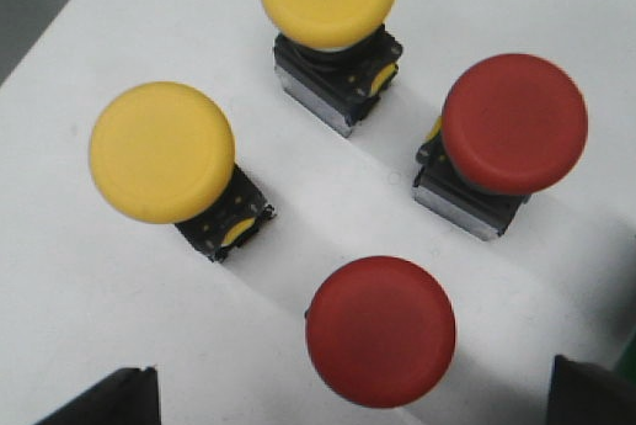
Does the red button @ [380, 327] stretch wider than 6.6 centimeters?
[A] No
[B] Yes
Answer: [A] No
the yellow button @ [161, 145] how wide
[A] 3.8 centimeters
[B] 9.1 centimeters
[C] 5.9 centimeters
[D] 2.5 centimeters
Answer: [A] 3.8 centimeters
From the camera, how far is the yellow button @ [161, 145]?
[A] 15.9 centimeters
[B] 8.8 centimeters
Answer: [A] 15.9 centimeters
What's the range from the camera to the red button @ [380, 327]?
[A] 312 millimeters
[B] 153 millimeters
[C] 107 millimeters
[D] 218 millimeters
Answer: [B] 153 millimeters
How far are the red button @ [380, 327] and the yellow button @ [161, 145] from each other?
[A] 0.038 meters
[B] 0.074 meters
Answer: [B] 0.074 meters
